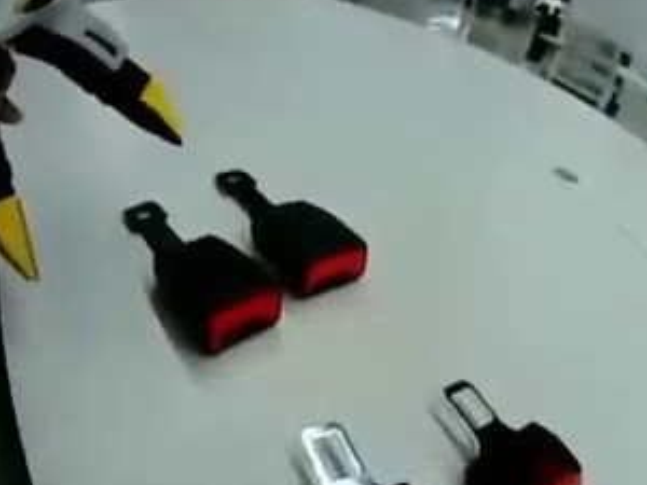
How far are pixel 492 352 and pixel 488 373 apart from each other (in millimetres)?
20

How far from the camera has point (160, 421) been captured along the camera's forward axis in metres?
0.20

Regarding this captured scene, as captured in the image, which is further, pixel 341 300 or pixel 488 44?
pixel 488 44

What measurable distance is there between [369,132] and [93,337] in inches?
14.88

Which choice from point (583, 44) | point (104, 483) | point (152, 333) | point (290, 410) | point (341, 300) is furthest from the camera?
point (583, 44)

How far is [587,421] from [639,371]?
0.09 meters

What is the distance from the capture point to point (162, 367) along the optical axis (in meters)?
0.23

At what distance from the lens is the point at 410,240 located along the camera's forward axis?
355mm

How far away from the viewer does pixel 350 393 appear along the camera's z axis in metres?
0.23

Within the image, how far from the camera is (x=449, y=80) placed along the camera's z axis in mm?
791

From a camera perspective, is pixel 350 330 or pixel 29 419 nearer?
pixel 29 419

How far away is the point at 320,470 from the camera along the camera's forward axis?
0.641ft

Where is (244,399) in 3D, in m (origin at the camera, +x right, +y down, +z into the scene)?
(-0.041, 0.080, 0.221)

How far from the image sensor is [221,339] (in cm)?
23.2

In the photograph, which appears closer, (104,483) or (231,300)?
(104,483)

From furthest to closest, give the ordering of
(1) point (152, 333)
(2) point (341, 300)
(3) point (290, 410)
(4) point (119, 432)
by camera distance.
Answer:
1. (2) point (341, 300)
2. (1) point (152, 333)
3. (3) point (290, 410)
4. (4) point (119, 432)

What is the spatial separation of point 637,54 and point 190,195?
465.8cm

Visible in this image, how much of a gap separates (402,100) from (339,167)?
26.6 cm

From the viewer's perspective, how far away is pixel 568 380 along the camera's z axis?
0.26 meters

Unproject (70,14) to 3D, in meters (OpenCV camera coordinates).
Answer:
(-0.134, -0.132, 0.200)

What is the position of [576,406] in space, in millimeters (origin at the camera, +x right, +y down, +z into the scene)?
(164, 98, 247)

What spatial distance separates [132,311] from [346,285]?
0.454ft

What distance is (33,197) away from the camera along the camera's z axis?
1.123 ft
